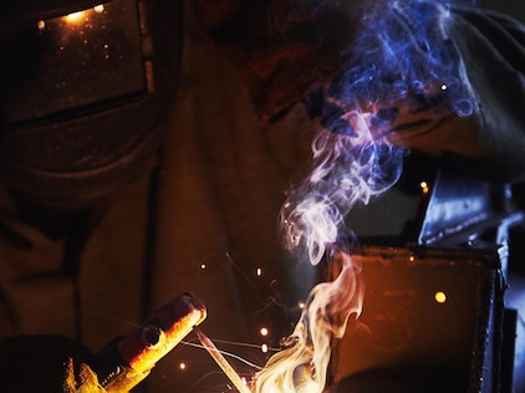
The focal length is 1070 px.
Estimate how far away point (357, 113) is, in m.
1.11
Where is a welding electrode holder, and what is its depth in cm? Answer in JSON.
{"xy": [147, 345], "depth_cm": 101.7}
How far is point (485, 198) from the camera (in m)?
1.24
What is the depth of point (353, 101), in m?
1.10
